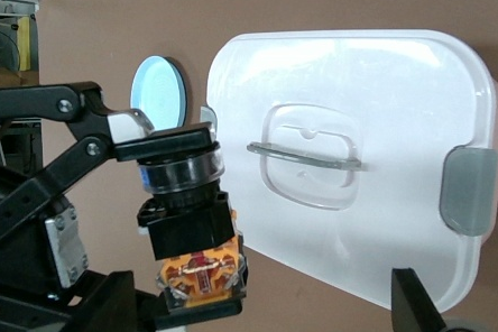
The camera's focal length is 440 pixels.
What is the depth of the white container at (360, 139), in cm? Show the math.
Actual span: about 23.7 cm
Edge pixels: (356, 31), (356, 295)
Apparent span = 295 - 31 = 264 px
Depth = focal length * actual span / apparent span = 440 * 23.7 / 264 = 39.5 cm
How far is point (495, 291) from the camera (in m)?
0.46
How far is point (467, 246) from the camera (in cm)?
32.2
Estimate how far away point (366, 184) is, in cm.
37.8
